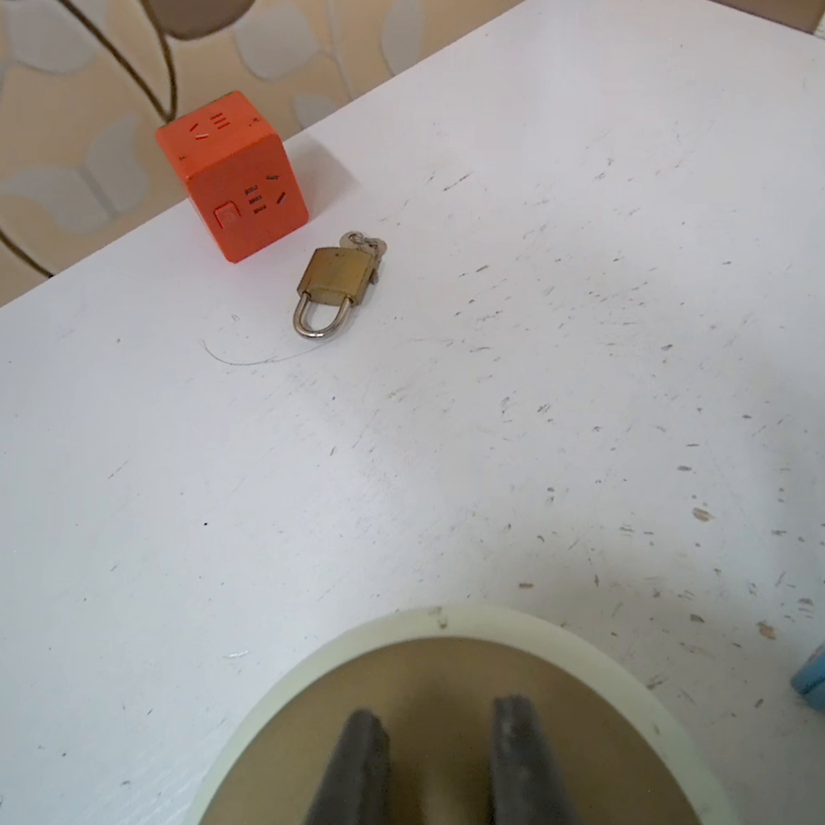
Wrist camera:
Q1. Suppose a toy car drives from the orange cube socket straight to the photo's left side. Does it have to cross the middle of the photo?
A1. No

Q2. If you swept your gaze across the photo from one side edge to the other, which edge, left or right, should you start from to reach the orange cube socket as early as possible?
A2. Left

